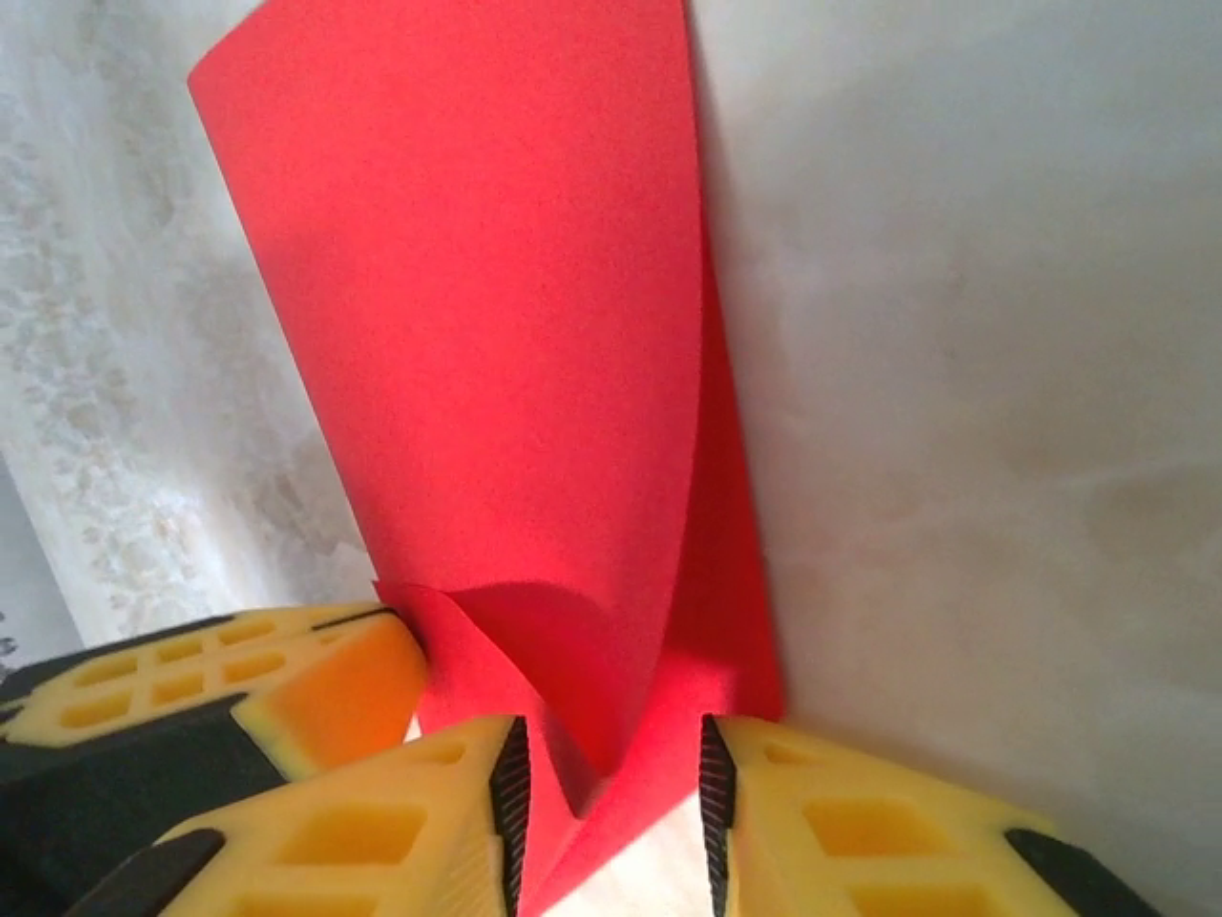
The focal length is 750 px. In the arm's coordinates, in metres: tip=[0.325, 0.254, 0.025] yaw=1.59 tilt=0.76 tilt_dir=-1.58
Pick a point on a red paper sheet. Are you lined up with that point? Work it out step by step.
Red paper sheet: pixel (497, 383)
Spot straight below the gripper: (674, 703)
Offset right in the picture ≈ -0.035 m
Offset up in the picture ≈ 0.037 m
Picture right, in the arm's axes = (cos(yaw), sin(yaw)) = (cos(1.59), sin(1.59)) = (-0.019, 1.000)
Picture up, in the arm's axes = (-sin(yaw), cos(yaw)) = (-1.000, -0.019)
Move = offset right × picture right + offset up × picture up = -0.035 × (-0.019, 1.000) + 0.037 × (-1.000, -0.019) = (-0.036, -0.036) m
Goal = tip + move = (0.325, 0.254) + (-0.036, -0.036) = (0.289, 0.218) m
Distance to move = √((-0.036)² + (-0.036)²) = 0.051 m
Lined up (within 0.02 m)? 0.051 ≥ 0.02, so no
